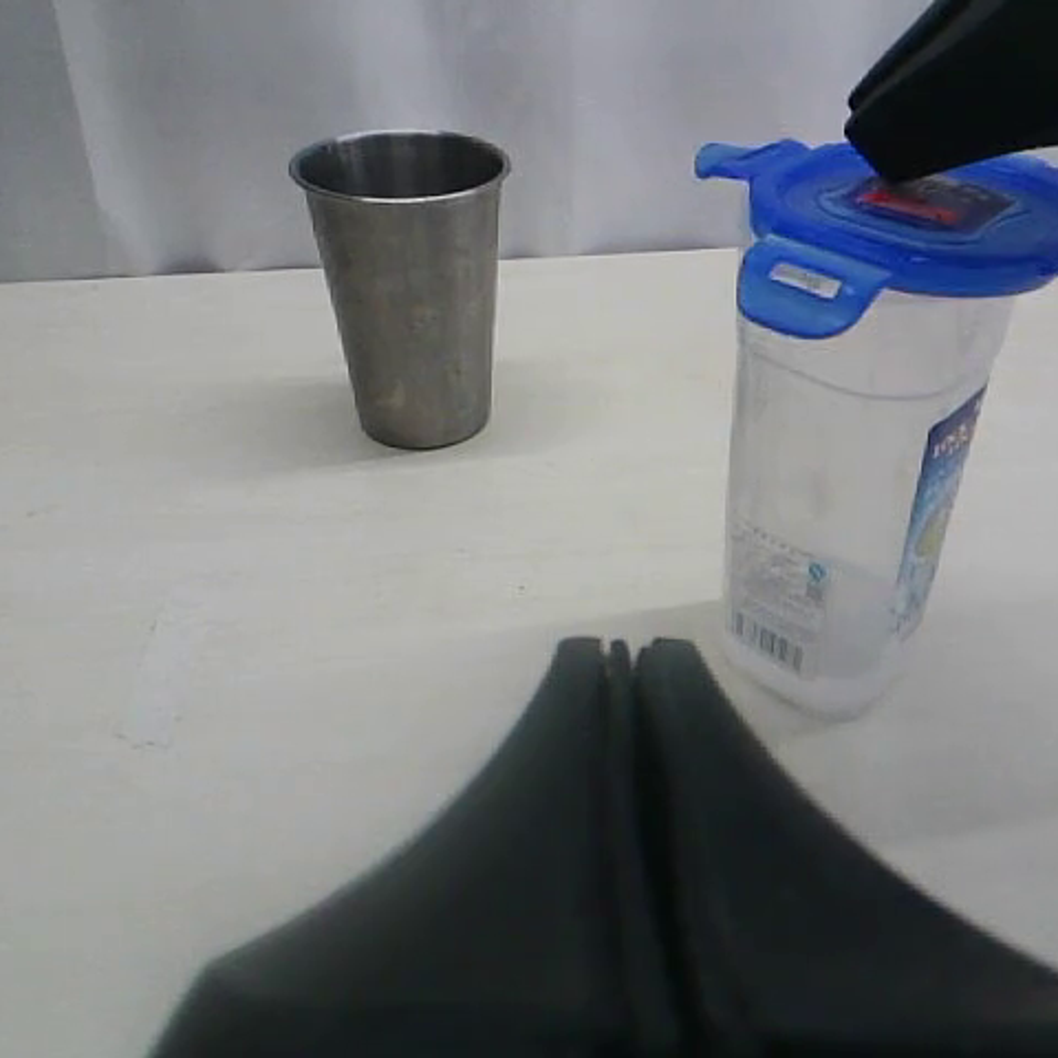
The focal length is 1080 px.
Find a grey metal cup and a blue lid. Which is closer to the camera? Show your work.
Grey metal cup: at (406, 203), depth: about 42.5 cm
Blue lid: at (988, 230), depth: about 26.9 cm
Compare the depths: 26.9 < 42.5
Closer: blue lid
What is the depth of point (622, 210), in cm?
69.2
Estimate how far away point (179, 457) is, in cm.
49.5
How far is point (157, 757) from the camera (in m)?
0.351
